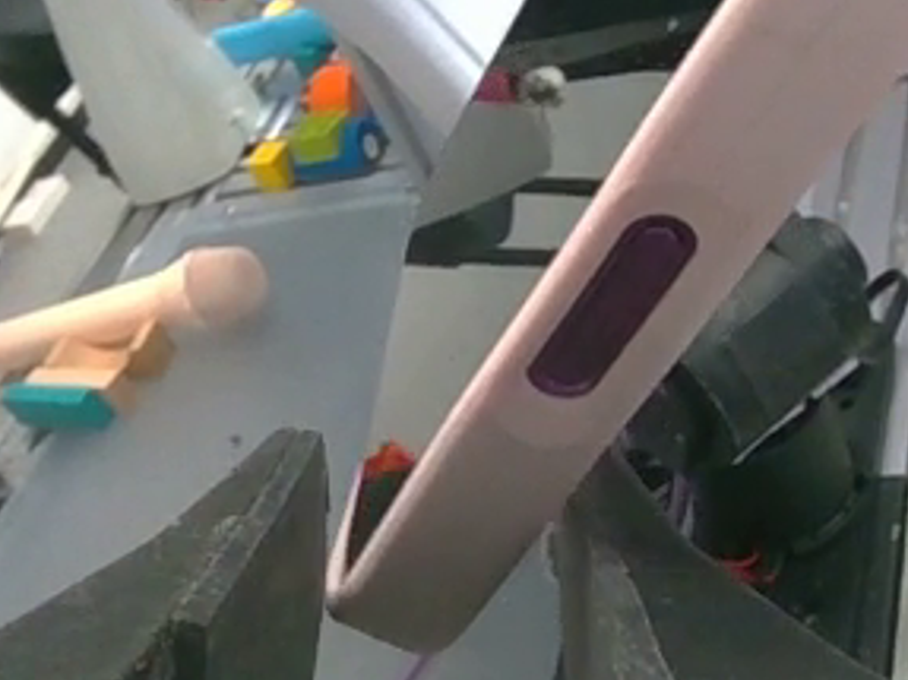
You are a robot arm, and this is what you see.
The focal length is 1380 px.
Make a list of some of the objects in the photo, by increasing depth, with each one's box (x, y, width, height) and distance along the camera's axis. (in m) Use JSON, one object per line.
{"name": "wooden block", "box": [0, 383, 114, 47], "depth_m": 0.823}
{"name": "wooden block", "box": [288, 111, 60, 66], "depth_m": 0.897}

